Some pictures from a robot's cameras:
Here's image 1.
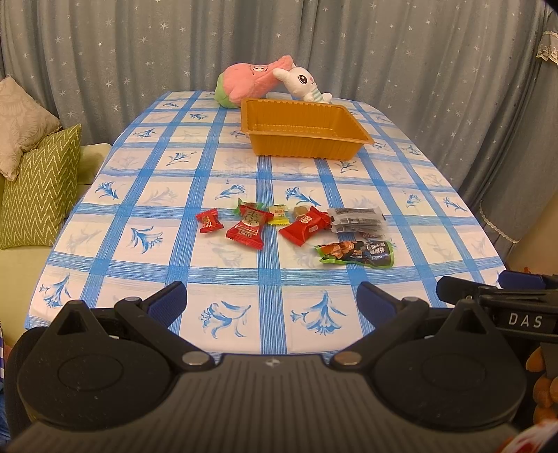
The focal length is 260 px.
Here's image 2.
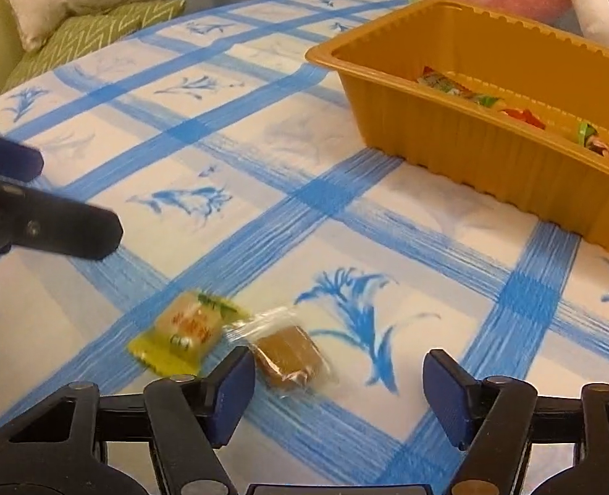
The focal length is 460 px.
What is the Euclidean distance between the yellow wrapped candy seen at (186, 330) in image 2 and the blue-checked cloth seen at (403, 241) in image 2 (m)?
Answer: Approx. 0.114 m.
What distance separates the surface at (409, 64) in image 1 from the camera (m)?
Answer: Approx. 0.794 m.
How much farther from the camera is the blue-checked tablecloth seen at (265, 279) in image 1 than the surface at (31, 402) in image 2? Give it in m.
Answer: 0.164 m.
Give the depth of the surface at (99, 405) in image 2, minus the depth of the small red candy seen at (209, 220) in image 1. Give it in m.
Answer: -0.272 m.
